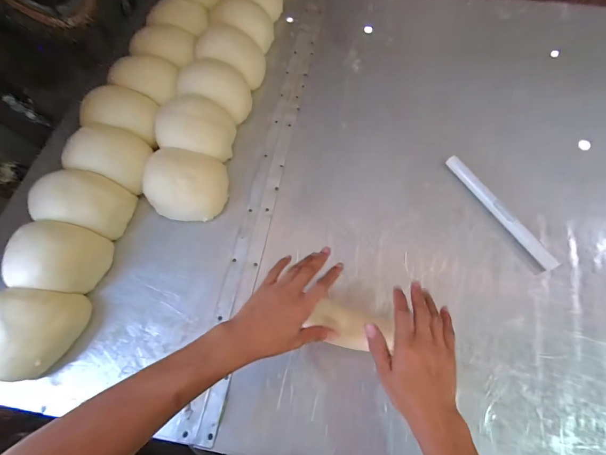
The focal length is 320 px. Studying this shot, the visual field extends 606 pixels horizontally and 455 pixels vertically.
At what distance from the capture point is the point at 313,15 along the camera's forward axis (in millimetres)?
773

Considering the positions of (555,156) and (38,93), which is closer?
(555,156)

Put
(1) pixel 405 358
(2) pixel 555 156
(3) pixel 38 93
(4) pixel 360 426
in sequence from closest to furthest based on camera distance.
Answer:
(1) pixel 405 358 → (4) pixel 360 426 → (2) pixel 555 156 → (3) pixel 38 93

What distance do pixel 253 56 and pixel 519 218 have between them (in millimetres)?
604

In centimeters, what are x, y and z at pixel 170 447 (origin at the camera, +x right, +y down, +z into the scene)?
(-20.0, 33.4, 48.5)

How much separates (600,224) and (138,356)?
775 mm

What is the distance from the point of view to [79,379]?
460 millimetres

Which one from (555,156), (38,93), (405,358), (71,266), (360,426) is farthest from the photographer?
(38,93)

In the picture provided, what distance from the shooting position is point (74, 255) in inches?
19.44

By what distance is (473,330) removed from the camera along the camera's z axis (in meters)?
0.458

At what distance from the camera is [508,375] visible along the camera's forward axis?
0.434 m

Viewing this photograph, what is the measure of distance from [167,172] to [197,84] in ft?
0.570

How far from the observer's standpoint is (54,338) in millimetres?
443

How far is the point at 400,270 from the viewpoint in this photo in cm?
50.5

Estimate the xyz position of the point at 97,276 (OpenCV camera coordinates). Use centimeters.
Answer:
(-33.4, 8.0, 52.4)

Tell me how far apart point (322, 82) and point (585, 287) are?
0.604 m

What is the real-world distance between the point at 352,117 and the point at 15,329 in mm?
625

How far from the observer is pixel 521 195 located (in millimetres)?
546

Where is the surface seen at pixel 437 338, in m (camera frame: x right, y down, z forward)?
(0.155, 0.129, 0.359)

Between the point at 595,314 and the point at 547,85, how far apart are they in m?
0.481

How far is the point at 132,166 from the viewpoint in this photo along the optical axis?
0.554 meters

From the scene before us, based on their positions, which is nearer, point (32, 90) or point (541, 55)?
point (32, 90)

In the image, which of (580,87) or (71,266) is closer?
(71,266)
